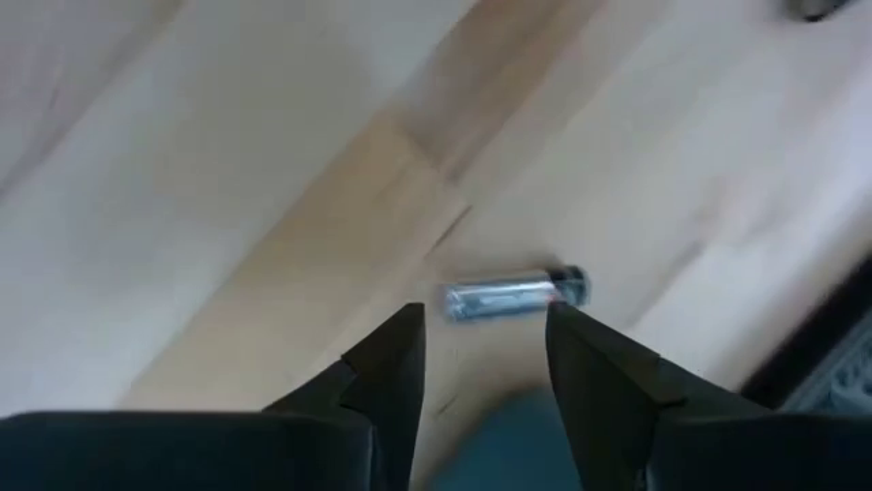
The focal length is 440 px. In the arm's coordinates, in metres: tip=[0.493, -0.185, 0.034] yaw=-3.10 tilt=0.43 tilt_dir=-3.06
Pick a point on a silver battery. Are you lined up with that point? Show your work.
Silver battery: pixel (511, 295)
Where the gripper would land: (435, 281)
Error right in the image ≈ 0.025 m
Error up in the image ≈ -0.007 m
Image right, in the arm's axes = (cos(yaw), sin(yaw)) = (cos(-3.10), sin(-3.10)) = (-0.999, -0.042)
Image up, in the arm's axes = (-sin(yaw), cos(yaw)) = (0.042, -0.999)
Move = error right × image right + error up × image up = 0.025 × (-0.999, -0.042) + (-0.007) × (0.042, -0.999) = (-0.025, 0.006) m
Goal = tip + move = (0.493, -0.185) + (-0.025, 0.006) = (0.468, -0.179) m
Distance to move = √((-0.025)² + 0.006²) = 0.026 m
Lined up (within 0.02 m)? 0.026 ≥ 0.02, so no
